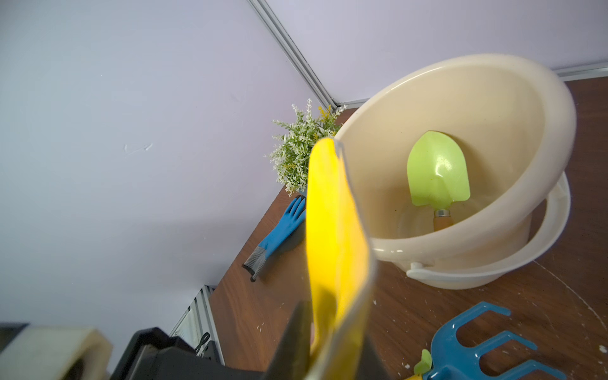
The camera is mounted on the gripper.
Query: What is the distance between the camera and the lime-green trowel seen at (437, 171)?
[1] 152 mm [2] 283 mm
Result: 2
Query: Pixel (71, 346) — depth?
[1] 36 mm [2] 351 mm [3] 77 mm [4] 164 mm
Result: 3
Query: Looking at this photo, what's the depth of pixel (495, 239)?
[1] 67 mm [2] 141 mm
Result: 2
